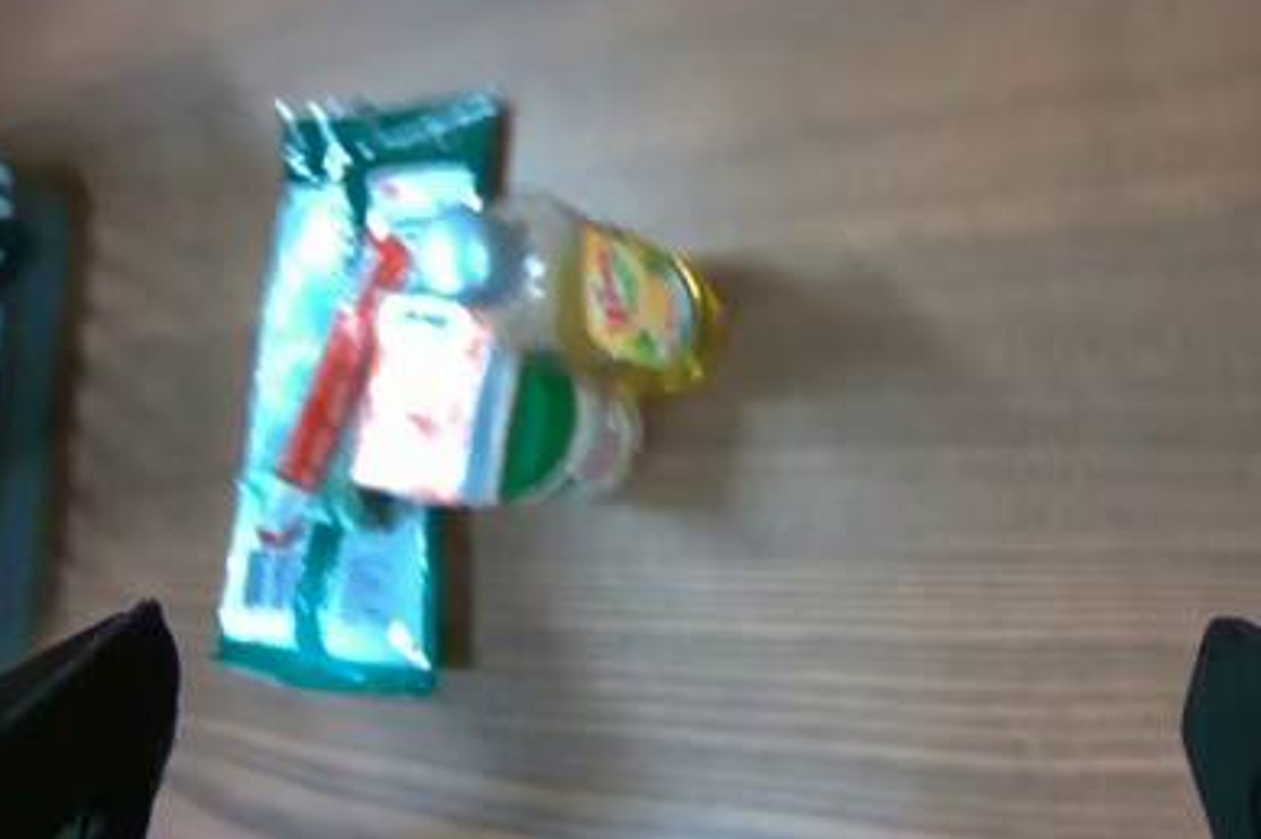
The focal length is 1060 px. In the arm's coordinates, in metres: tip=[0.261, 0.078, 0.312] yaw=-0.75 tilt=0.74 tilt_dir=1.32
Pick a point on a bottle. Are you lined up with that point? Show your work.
Bottle: pixel (601, 299)
Spot straight below the gripper: (1044, 545)
Offset right in the picture ≈ -0.135 m
Offset up in the picture ≈ 0.085 m
Picture right, in the arm's axes = (cos(yaw), sin(yaw)) = (cos(-0.75), sin(-0.75)) = (0.732, -0.682)
Picture up, in the arm's axes = (-sin(yaw), cos(yaw)) = (0.682, 0.732)
Move = offset right * picture right + offset up * picture up = -0.135 * (0.732, -0.682) + 0.085 * (0.682, 0.732) = (-0.041, 0.154) m
New position = tip + move = (0.261, 0.078) + (-0.041, 0.154) = (0.220, 0.232) m
Distance to move = sqrt((-0.041)^2 + 0.154^2) = 0.159 m
Lined up (within 0.02 m)? 0.159 >= 0.02, so no
